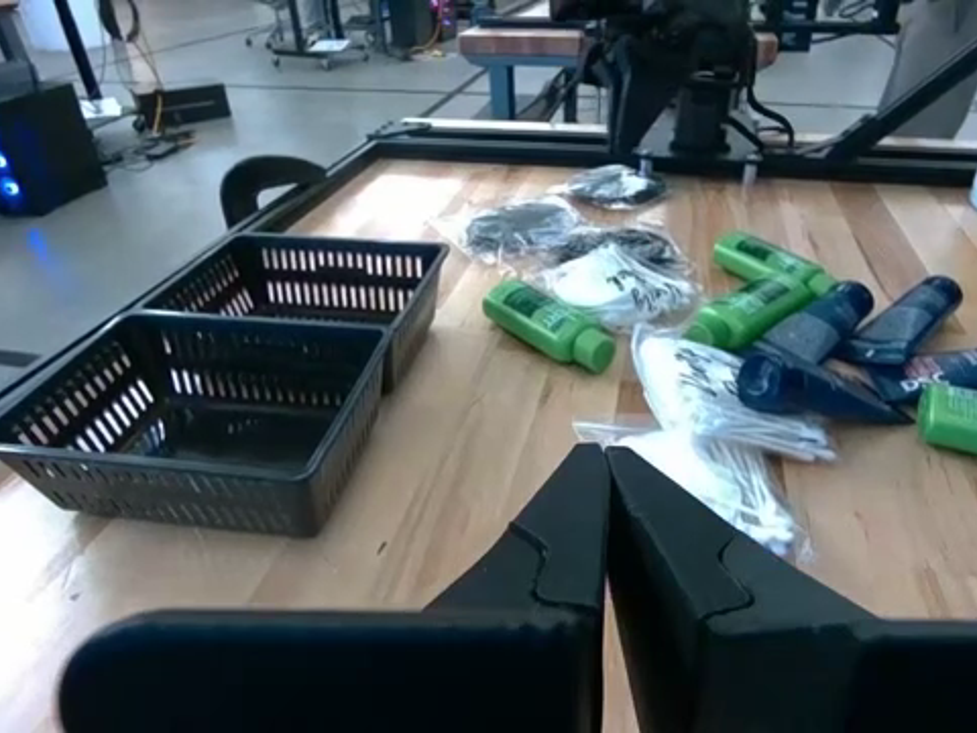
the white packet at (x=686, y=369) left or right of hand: Right
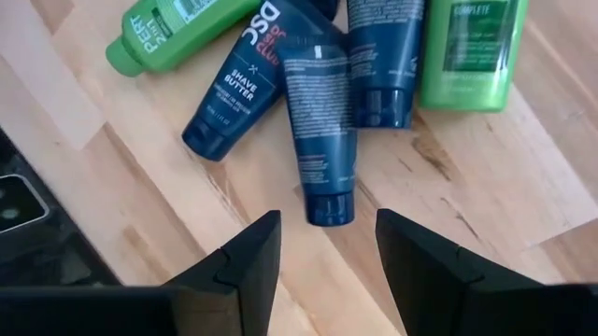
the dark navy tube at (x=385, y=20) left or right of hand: Right
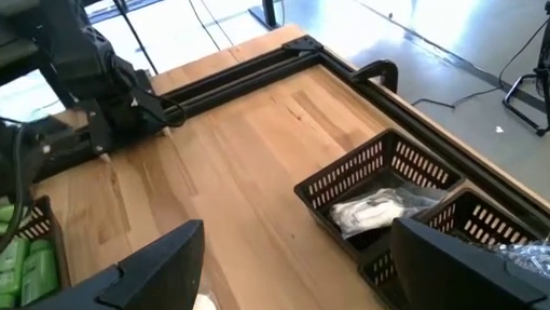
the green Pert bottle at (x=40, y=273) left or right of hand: Left
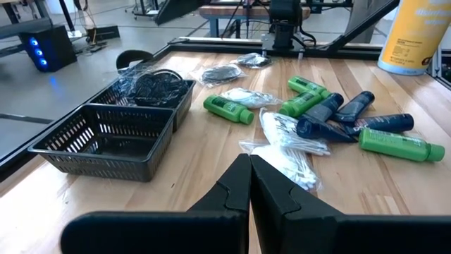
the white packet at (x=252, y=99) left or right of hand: Right
